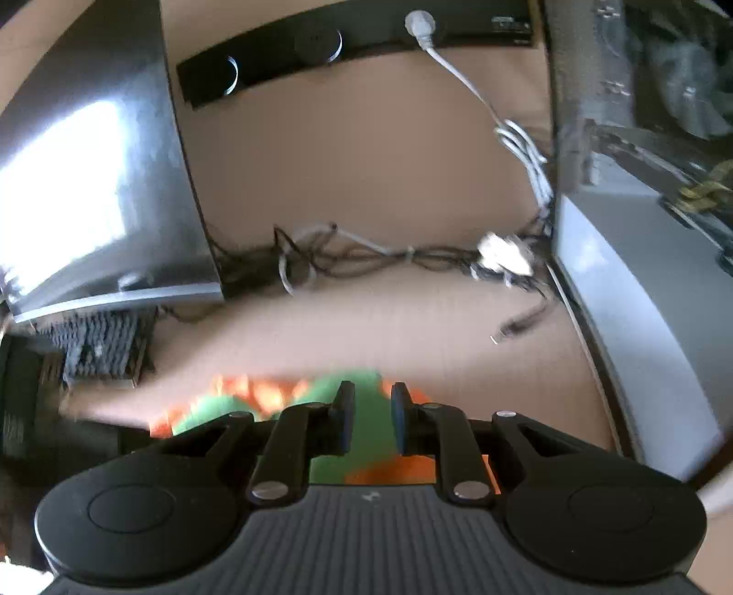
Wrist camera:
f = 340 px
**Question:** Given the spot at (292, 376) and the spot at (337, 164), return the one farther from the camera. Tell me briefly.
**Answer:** The spot at (337, 164), by depth.

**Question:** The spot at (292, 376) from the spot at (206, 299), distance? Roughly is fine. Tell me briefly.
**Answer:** That's roughly 13 cm.

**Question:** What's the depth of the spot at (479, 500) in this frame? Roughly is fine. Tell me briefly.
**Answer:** Close to 5 cm.

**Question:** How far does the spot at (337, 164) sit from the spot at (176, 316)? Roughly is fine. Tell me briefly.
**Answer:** Best guess: 34 cm.

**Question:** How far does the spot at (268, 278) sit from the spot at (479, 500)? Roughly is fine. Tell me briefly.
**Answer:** It comes to 50 cm.

